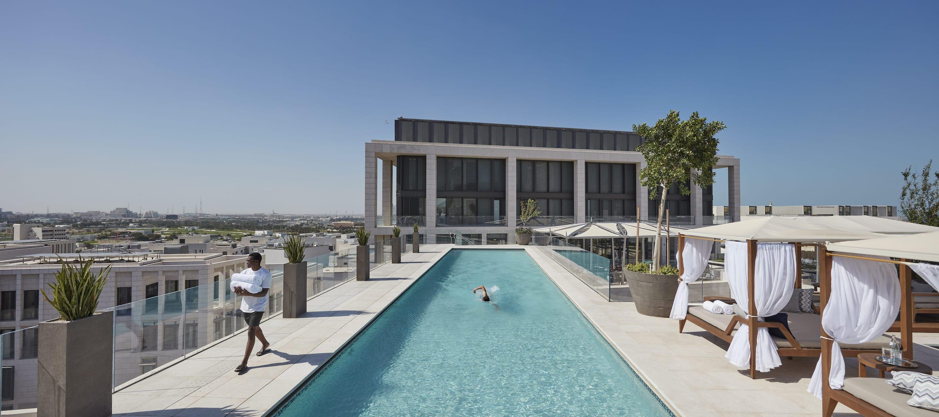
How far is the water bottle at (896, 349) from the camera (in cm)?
378.3
